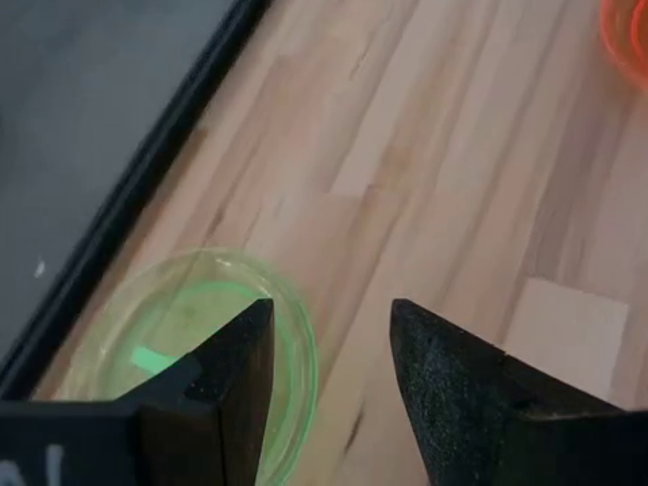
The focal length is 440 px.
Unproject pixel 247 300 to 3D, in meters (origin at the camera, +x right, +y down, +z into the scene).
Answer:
(-0.045, 0.034, 0.257)

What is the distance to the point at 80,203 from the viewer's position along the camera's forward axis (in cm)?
156.1

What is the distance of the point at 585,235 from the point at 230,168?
21.9 centimetres

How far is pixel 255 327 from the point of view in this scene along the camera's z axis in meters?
0.087

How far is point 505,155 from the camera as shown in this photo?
0.815ft

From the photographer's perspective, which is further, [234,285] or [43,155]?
[43,155]

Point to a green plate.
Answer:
(189,336)

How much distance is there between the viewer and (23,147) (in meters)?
1.853

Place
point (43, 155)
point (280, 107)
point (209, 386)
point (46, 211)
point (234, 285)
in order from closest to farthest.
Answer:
point (209, 386)
point (234, 285)
point (280, 107)
point (46, 211)
point (43, 155)

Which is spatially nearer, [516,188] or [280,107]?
[516,188]

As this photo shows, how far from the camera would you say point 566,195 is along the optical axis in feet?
0.751

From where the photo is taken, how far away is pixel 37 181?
1701 millimetres

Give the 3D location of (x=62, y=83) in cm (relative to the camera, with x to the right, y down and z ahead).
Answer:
(-123.3, -75.5, 199.3)

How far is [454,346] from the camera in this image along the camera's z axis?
80mm

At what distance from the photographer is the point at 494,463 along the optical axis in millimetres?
63

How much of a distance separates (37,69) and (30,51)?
0.659 feet

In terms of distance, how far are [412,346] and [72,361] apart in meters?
0.266

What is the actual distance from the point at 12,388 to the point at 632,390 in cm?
33.6
